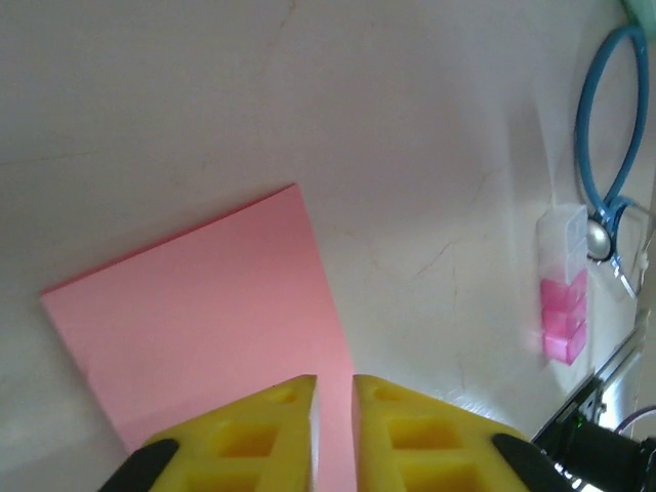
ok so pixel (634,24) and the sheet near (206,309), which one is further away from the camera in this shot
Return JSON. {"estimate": "pixel (634,24)"}
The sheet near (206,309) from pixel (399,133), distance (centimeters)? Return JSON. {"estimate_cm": 12.6}
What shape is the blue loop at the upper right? A long oval
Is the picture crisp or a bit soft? A bit soft and hazy
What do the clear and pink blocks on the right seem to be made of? Translucent plastic
